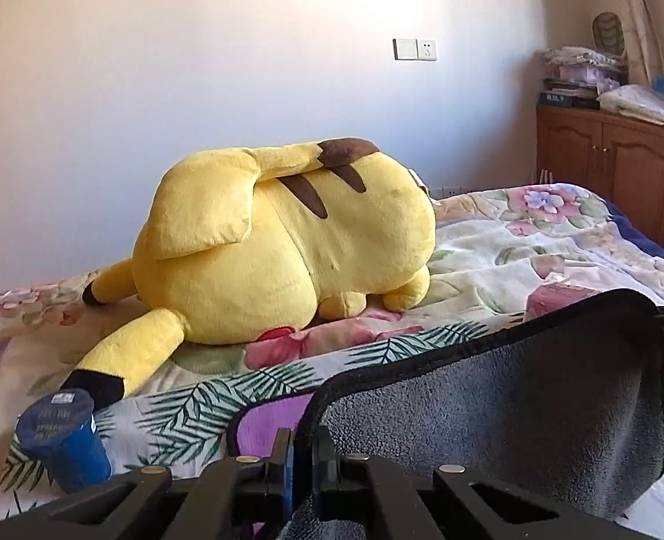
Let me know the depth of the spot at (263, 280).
The estimated depth of the spot at (263, 280) from the camera is 18.2 in.
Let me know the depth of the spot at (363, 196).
The estimated depth of the spot at (363, 196) from the camera is 19.9 in.
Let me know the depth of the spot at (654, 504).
The estimated depth of the spot at (654, 504) from the camera is 8.4 in.
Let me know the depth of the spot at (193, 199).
The estimated depth of the spot at (193, 199) from the camera is 16.7 in.
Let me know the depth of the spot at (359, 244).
The estimated depth of the spot at (359, 244) from the camera is 20.0 in.
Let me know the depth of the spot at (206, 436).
The estimated depth of the spot at (206, 436) from the camera is 12.6 in.
